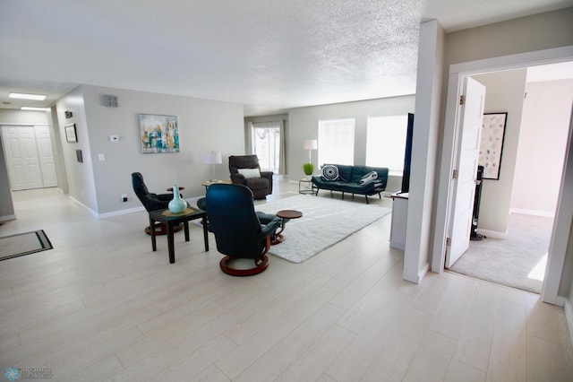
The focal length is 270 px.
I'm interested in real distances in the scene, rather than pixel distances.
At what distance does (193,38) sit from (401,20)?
1.96m

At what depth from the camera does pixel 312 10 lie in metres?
2.12

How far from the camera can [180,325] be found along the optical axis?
6.91 ft

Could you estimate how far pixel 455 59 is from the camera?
2564mm

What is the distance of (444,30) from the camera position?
8.26 ft

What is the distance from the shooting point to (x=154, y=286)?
2.66m

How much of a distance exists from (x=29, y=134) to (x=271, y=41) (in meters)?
9.19

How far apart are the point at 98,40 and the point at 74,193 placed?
16.7 feet

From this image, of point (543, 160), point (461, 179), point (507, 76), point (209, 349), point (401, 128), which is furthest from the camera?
point (401, 128)

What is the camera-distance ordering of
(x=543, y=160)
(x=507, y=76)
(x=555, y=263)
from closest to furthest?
(x=555, y=263), (x=507, y=76), (x=543, y=160)

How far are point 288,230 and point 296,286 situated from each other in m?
1.60

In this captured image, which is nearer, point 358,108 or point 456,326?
point 456,326

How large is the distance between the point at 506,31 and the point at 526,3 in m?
0.32

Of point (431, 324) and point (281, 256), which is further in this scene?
point (281, 256)

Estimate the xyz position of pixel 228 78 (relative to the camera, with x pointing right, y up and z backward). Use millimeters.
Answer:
(-942, 1834, -4328)

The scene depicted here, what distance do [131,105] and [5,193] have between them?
2.88 metres

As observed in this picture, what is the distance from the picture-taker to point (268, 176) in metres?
6.77

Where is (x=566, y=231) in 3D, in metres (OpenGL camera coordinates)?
(2.34, -0.34, -2.21)

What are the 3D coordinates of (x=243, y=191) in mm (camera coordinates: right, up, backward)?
(-415, -4, -2537)

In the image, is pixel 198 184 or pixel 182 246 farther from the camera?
pixel 198 184

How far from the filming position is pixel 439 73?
254cm

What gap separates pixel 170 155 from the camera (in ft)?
19.6

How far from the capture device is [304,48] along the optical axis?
2984 mm
